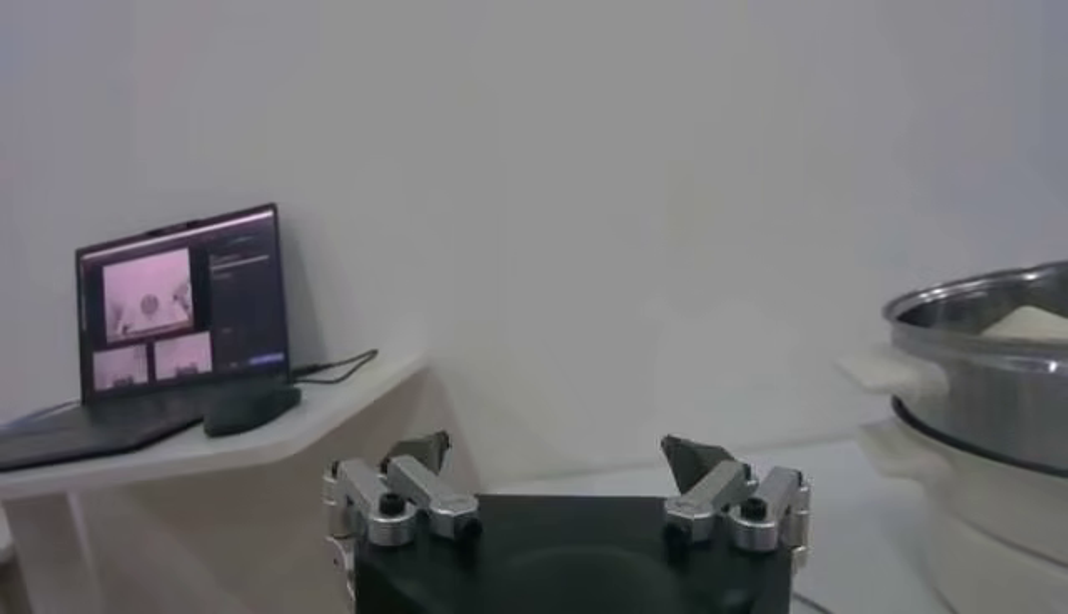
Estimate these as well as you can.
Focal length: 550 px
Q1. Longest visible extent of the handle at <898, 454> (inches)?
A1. 2.7 in

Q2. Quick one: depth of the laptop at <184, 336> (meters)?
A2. 0.807 m

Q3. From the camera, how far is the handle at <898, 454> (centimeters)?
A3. 38.5 cm

